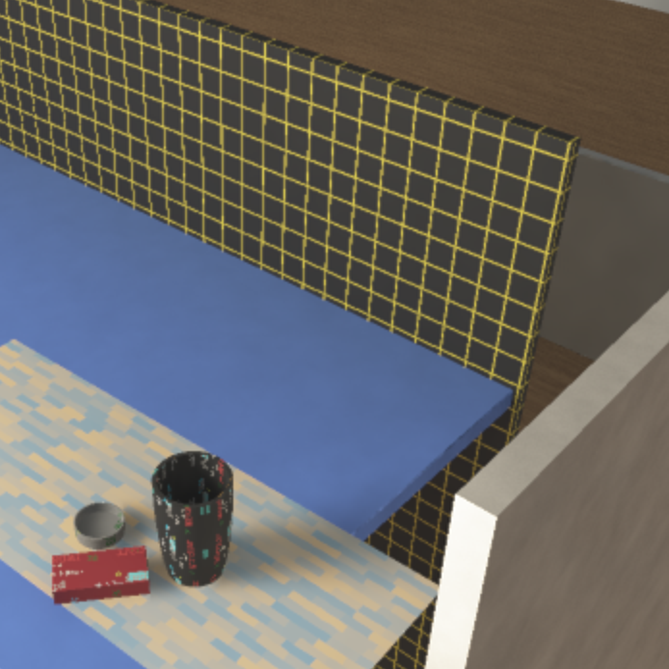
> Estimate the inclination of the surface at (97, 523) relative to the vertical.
88 degrees.
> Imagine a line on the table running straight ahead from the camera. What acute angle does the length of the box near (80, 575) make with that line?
75 degrees.
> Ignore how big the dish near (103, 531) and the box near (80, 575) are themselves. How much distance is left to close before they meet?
0.02 m.
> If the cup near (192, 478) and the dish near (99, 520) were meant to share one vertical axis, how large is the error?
0.12 m.
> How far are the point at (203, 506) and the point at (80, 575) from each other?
0.17 m.
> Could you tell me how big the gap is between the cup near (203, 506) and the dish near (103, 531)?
0.05 m.
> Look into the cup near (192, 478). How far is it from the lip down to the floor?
0.12 m.
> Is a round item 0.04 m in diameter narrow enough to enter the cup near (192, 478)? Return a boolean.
True
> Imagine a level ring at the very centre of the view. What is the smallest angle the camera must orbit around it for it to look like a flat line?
36 degrees.
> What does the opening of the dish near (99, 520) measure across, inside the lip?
0.05 m.
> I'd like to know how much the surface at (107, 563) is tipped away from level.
0 degrees.
